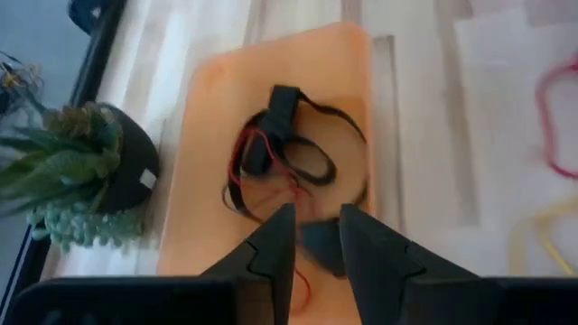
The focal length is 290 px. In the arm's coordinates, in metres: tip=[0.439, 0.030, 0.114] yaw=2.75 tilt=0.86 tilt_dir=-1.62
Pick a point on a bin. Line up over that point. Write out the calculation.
Bin: pixel (208, 181)
Where the gripper would land: (361, 254)
Error right in the picture ≈ -0.100 m
Error up in the picture ≈ 0.053 m
Picture right, in the arm's axes = (cos(yaw), sin(yaw)) = (cos(2.75), sin(2.75)) = (-0.924, 0.382)
Picture up, in the arm's axes = (-sin(yaw), cos(yaw)) = (-0.382, -0.924)
Move = error right × picture right + error up × picture up = -0.100 × (-0.924, 0.382) + 0.053 × (-0.382, -0.924) = (0.072, -0.087) m
Goal = tip + move = (0.439, 0.030) + (0.072, -0.087) = (0.511, -0.057) m
Length of the move = √(0.072² + (-0.087)²) = 0.113 m
Lined up already (within 0.02 m)? 0.113 ≥ 0.02, so no
